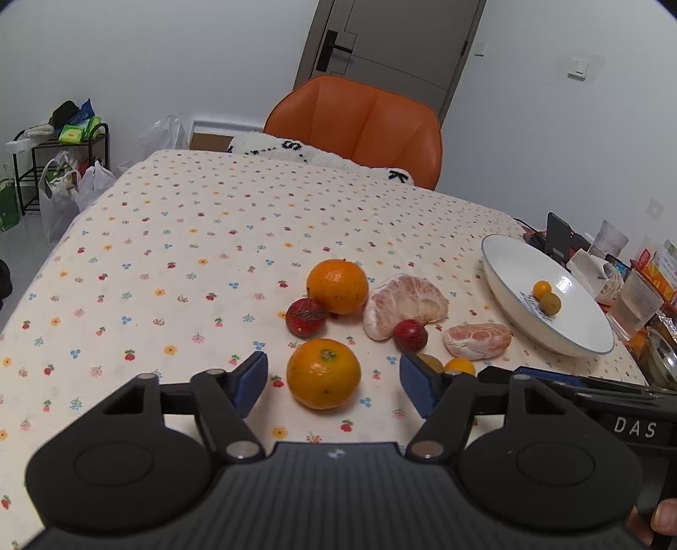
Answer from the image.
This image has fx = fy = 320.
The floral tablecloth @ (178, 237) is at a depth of 24.8 cm.
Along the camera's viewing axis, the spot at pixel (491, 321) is 27.7 cm out.
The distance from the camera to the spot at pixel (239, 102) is 138.2 cm.
